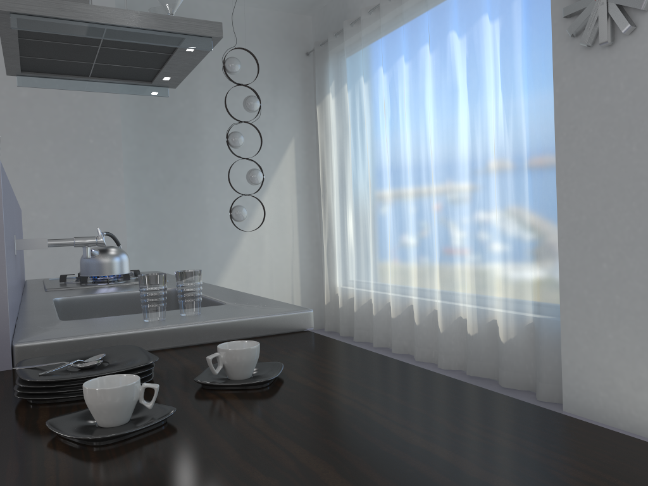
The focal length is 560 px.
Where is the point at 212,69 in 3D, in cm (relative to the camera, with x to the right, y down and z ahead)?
(-114, -177, 575)

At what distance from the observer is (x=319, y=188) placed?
6166mm

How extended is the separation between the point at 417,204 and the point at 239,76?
2.55m

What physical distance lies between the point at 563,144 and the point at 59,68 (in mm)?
2816

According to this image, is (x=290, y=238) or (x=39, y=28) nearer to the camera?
(x=39, y=28)

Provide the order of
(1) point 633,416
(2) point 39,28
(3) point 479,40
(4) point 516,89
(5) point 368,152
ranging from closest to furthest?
(2) point 39,28
(1) point 633,416
(4) point 516,89
(3) point 479,40
(5) point 368,152

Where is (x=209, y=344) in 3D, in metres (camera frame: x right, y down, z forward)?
(-0.28, 0.25, 1.39)

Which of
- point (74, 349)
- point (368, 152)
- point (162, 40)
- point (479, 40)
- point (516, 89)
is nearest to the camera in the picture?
point (74, 349)

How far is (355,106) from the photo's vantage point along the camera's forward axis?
537 cm

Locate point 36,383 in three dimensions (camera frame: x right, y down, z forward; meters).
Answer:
(-0.47, 0.23, 0.92)

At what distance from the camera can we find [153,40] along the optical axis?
247cm

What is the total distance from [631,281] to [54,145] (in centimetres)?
402

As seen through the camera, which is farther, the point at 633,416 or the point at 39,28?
the point at 633,416

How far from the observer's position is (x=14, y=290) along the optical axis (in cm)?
158

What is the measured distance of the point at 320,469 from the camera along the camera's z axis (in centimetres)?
64

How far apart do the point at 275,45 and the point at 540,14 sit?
10.9 ft

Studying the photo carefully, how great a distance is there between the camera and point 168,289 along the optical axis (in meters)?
2.34

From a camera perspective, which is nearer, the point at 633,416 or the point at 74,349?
the point at 74,349

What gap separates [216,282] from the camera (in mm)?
5776

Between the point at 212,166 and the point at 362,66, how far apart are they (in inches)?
70.8

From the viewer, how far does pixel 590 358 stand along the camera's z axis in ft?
10.2

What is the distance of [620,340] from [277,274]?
12.3 ft

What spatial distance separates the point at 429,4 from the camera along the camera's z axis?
14.0 ft
